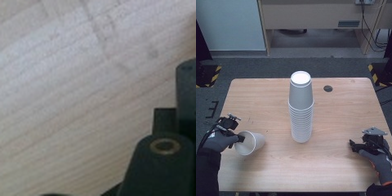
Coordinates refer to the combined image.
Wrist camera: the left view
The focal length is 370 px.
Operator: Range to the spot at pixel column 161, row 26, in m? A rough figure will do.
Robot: 0.18
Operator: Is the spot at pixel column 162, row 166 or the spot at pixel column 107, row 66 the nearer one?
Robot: spot at pixel column 162, row 166
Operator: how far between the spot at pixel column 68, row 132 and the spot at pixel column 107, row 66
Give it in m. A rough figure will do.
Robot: 0.04
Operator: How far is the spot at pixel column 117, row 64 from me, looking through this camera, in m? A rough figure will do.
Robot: 0.19
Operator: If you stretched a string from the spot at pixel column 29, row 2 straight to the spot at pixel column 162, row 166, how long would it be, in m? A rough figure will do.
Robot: 0.14
